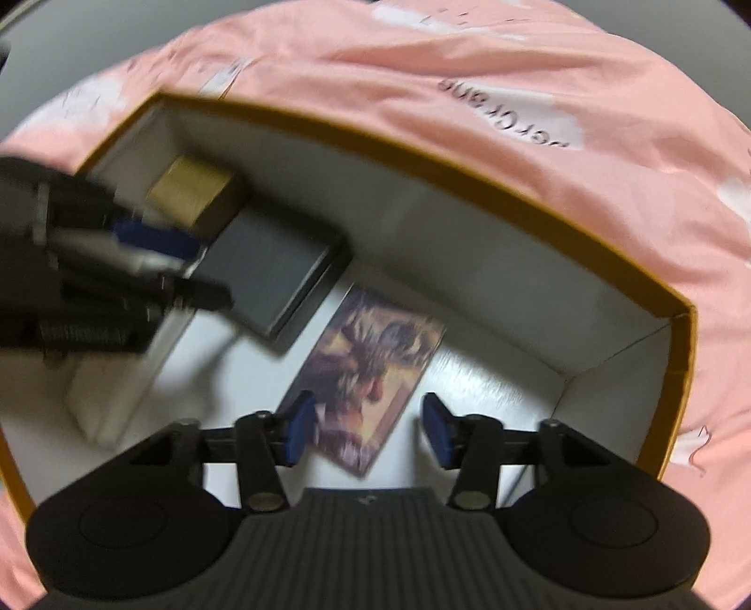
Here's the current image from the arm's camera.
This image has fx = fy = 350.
Q: Determine the physical width of the picture card at pixel (375, 370).
A: Roughly 5.6 cm.
Q: What's the distance between the picture card at pixel (375, 370) and the open cardboard box at pixel (610, 262)?
A: Roughly 12.2 cm in a straight line.
Q: Depth to the picture card at pixel (375, 370), please.
A: The camera is 17.8 cm from the picture card at pixel (375, 370).
Q: Work out how long the picture card at pixel (375, 370) is.
A: It measures roughly 8.6 cm.
